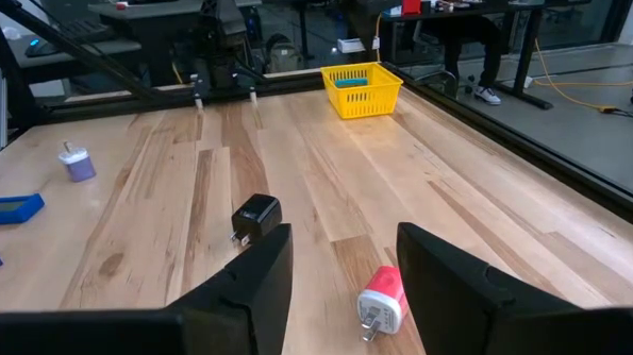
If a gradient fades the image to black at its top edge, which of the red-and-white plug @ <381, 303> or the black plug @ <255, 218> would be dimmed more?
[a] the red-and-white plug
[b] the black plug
[b] the black plug
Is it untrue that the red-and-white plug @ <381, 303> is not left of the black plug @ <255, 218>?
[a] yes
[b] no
[b] no
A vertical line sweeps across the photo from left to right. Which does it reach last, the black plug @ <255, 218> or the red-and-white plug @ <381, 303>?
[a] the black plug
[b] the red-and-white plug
[b] the red-and-white plug
